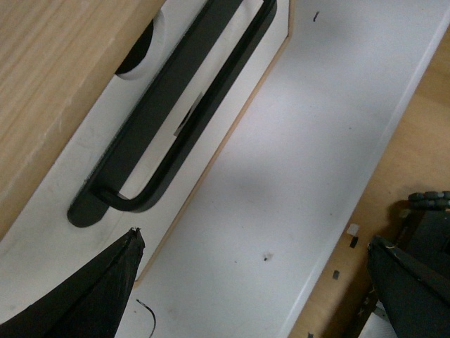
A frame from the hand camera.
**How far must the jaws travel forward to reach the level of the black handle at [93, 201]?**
5.4 centimetres

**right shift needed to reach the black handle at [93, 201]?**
nope

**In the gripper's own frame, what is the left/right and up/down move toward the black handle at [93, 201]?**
left by 8.5 centimetres, down by 2.5 centimetres

